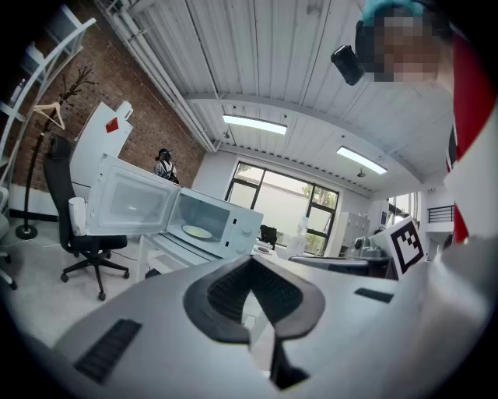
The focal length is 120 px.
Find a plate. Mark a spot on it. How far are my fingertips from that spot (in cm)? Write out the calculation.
Where the fingertips would meet: pixel (258, 249), depth ~ 11.0 cm
Plate: pixel (195, 231), depth ~ 52.6 cm
Forward = object depth - fingertip depth = 52.6 - 11.0 = 41.6 cm
Right of the fingertips ~ -27.5 cm
Down from the fingertips ~ 12.1 cm
Straight-line distance = sqrt(forward**2 + right**2 + down**2) = sqrt(41.6**2 + (-27.5)**2 + 12.1**2) = 51.3 cm
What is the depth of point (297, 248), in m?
2.696
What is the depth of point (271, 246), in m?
2.916
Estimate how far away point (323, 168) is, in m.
2.894
